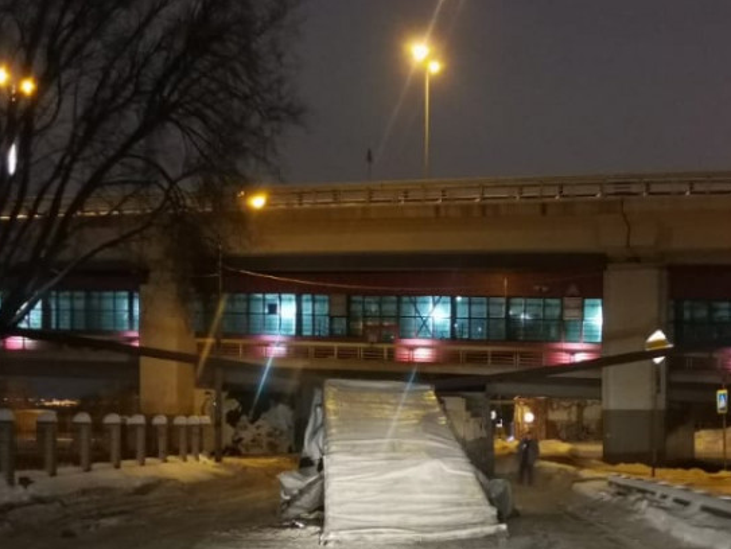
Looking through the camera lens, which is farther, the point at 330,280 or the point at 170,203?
the point at 330,280

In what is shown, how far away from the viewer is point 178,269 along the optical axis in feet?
124

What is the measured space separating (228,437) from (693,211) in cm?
2735

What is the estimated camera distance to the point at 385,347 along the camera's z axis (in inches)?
2481

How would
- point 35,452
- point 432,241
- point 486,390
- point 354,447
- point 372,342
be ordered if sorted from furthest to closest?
1. point 372,342
2. point 432,241
3. point 35,452
4. point 486,390
5. point 354,447

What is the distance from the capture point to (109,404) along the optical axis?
6271 centimetres

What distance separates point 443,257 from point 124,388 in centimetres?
2148

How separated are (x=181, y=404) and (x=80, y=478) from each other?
2652 cm

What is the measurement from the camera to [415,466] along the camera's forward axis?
62.4 ft

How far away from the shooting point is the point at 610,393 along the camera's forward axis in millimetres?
53533

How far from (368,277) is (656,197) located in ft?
65.4

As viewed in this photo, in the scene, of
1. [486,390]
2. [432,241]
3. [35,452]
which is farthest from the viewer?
[432,241]

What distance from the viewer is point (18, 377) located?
72.0 metres

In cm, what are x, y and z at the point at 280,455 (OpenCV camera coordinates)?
(-433, 922, 6616)

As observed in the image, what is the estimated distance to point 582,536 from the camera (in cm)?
1955

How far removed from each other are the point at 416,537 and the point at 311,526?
250cm

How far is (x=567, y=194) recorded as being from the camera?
51.0m

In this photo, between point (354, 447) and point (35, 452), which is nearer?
point (354, 447)

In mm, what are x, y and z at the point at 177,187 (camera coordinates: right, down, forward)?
(-4943, -2251, 34664)

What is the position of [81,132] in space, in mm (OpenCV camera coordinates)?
(-6954, -3446, 32478)

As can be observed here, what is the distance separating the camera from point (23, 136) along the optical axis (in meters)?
31.8

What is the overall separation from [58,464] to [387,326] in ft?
107
